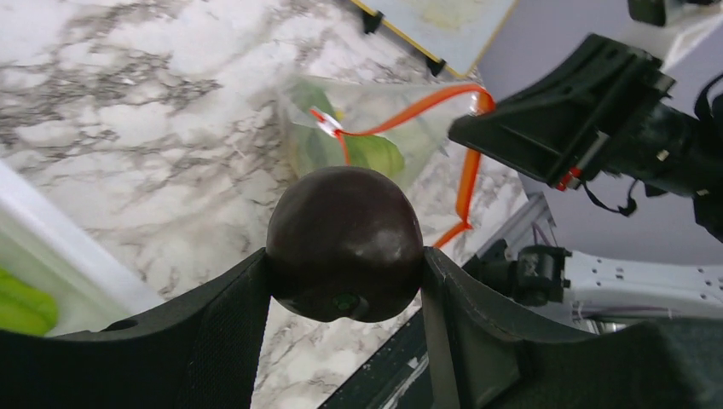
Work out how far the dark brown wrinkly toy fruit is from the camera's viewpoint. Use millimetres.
118
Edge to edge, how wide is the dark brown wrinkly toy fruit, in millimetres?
55
